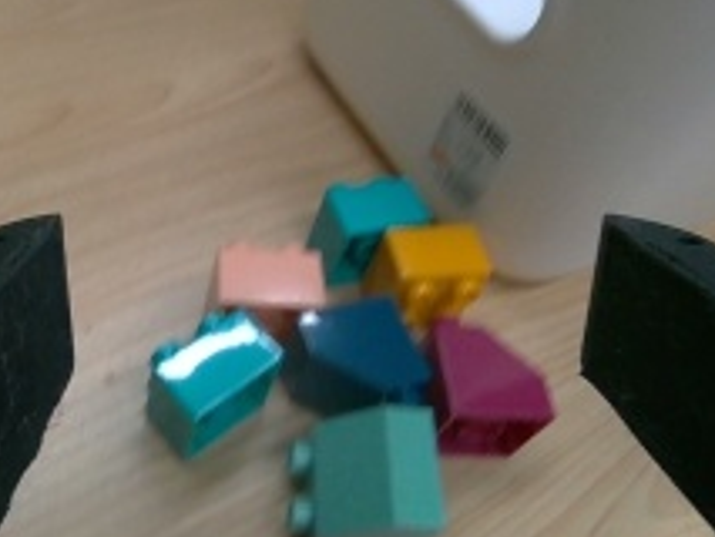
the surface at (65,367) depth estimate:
9.5 cm
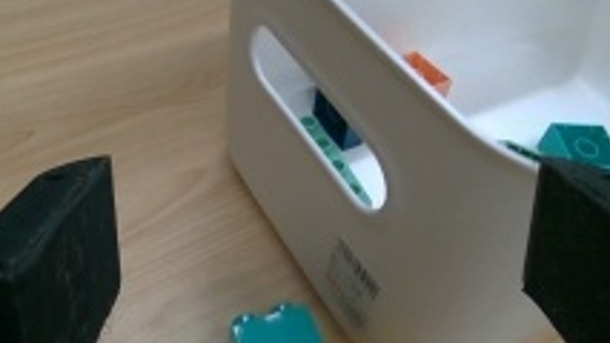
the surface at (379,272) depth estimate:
21.4 cm
